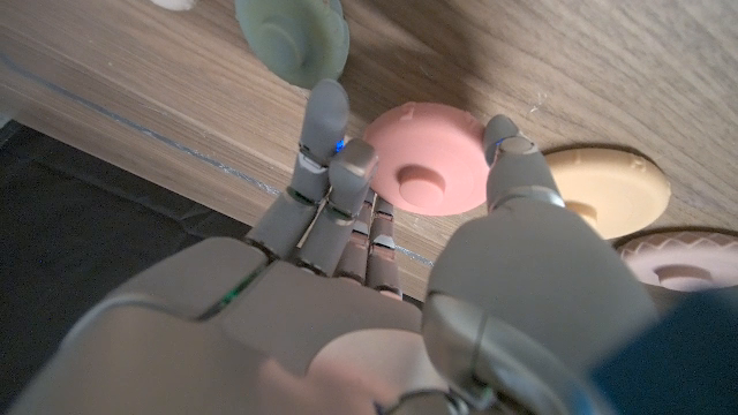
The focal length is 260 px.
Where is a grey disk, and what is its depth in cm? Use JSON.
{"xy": [293, 35], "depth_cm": 13.2}
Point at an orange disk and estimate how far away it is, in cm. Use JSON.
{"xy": [611, 190], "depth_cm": 15.7}
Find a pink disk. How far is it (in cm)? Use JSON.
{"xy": [424, 161], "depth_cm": 13.0}
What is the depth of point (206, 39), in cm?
18.4
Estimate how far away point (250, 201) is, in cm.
43.5
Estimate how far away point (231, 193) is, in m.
0.432
